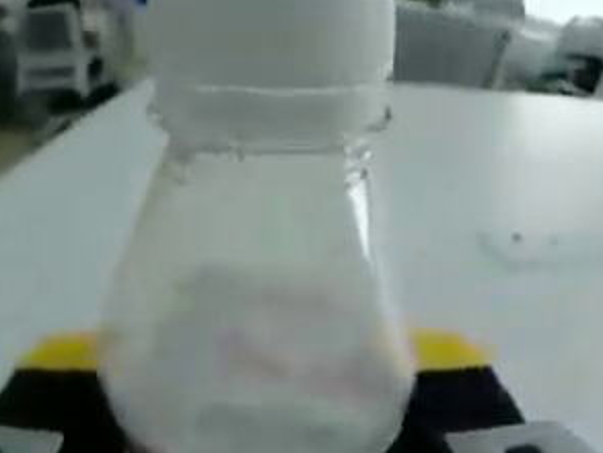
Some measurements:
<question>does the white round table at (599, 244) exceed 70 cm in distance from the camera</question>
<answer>no</answer>
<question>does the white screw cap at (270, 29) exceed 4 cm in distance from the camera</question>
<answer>yes</answer>
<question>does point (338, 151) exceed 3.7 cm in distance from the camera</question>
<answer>yes</answer>
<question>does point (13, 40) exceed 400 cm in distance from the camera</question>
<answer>no</answer>
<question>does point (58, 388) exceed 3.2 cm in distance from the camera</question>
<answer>yes</answer>
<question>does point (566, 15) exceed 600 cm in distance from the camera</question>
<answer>no</answer>
